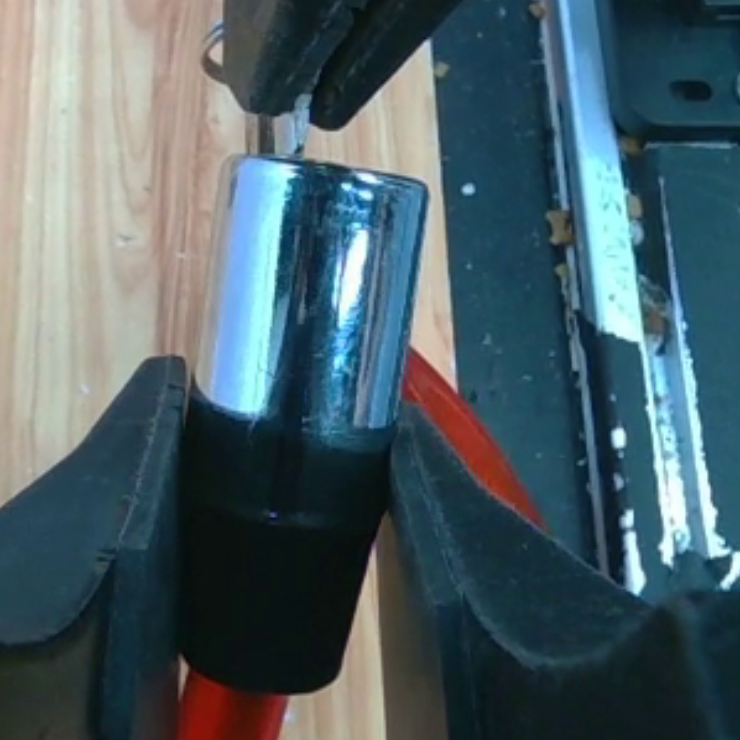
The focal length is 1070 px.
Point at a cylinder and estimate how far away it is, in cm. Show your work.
Position in the image: (308, 322)
Opposite edges: (253, 688), (329, 164)
Apparent size = sqrt((329 - 253)^2 + (688 - 164)^2) = 529 px
Physical size: about 5.8 cm
Distance = focal length * physical size / apparent size = 1070 * 5.8 / 529 = 11.7 cm
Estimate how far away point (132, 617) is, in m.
0.092
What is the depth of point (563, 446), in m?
0.259
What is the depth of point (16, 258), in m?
0.256
